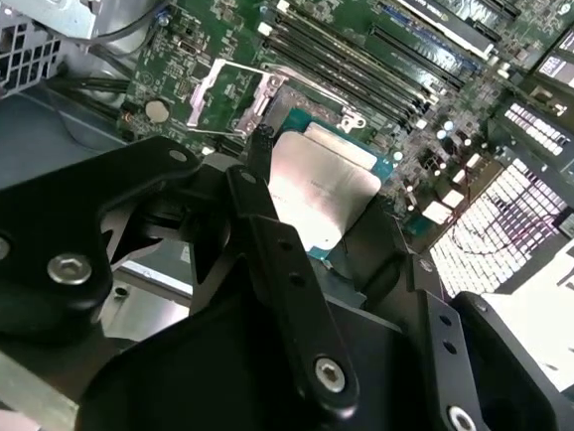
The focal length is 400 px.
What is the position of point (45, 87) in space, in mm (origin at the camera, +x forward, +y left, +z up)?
(334, 208, 110)

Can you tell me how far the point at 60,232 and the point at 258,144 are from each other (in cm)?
7.8

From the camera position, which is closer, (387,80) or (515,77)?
(515,77)

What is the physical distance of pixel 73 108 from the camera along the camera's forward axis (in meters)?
0.356

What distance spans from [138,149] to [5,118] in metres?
0.277

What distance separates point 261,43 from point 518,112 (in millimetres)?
212

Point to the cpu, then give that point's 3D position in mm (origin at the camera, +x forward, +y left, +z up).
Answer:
[324,197], at (149, -14, 7)

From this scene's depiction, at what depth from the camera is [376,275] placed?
130mm

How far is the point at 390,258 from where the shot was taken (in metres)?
0.126

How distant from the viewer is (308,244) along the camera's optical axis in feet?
0.522

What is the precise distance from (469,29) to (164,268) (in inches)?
9.68

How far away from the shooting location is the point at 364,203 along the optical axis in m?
0.149

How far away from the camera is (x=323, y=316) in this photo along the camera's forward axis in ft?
0.239

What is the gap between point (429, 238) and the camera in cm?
37.7

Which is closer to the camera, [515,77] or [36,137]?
[515,77]

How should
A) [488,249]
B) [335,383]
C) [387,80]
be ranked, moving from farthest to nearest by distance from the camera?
[387,80], [488,249], [335,383]

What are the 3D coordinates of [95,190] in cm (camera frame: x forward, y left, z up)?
(8.1, 3.9, 0.5)

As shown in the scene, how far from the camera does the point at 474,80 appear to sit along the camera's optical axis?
323 mm
